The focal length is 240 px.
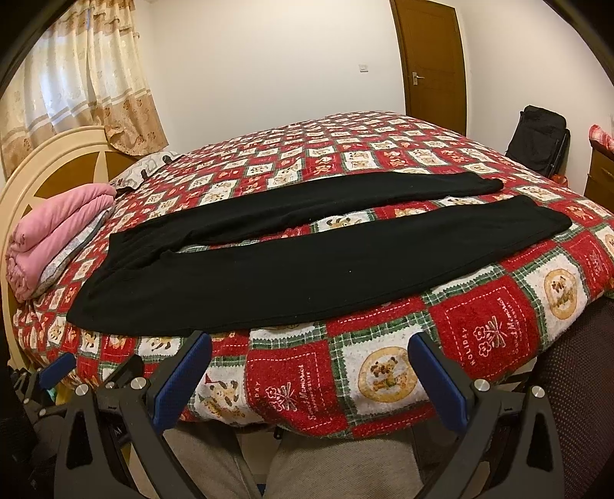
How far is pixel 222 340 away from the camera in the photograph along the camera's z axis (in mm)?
233

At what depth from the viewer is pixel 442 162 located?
492mm

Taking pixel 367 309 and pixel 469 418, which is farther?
pixel 367 309

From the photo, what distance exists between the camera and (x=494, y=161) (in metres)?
0.472

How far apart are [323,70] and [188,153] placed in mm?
1535

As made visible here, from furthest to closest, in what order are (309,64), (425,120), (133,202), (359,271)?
(425,120), (309,64), (133,202), (359,271)

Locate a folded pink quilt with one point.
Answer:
[54, 227]

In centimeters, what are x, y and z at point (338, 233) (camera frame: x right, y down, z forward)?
(3.7, -3.9, 30.0)

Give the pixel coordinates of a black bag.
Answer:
(537,134)

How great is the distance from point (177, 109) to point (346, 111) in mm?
1693

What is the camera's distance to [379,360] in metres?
0.181

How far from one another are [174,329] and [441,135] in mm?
1009

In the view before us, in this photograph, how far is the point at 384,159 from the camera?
1.785 ft

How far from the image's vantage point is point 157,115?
143.7cm

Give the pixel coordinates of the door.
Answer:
(430, 58)

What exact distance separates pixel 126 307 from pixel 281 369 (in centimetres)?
26.9

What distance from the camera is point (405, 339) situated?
0.183 m

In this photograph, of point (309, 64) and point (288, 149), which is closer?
point (288, 149)

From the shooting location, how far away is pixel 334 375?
189 mm

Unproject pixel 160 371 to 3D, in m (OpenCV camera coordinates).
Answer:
(-0.061, 0.044, 0.075)
